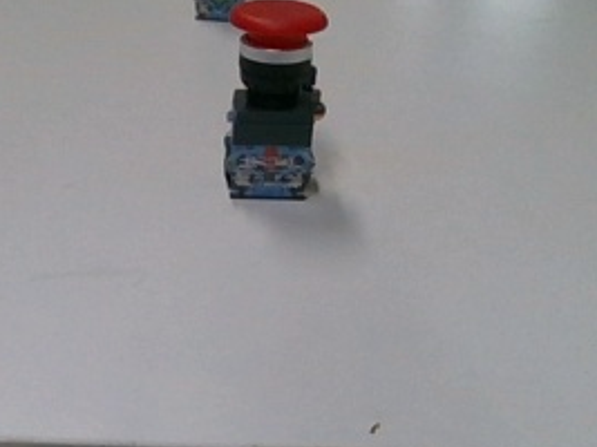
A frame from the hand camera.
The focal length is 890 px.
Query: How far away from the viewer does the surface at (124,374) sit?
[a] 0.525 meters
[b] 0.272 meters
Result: b
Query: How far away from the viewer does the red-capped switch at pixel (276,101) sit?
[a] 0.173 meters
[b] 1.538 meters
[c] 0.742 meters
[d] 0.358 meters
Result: d
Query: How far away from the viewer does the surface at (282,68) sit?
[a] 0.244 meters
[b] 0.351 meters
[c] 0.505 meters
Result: b
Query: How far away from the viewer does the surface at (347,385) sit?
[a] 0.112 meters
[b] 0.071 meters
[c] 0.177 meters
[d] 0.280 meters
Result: d
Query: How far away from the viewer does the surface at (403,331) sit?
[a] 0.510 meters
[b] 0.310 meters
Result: b
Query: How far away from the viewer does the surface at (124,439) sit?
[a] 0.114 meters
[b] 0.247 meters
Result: b
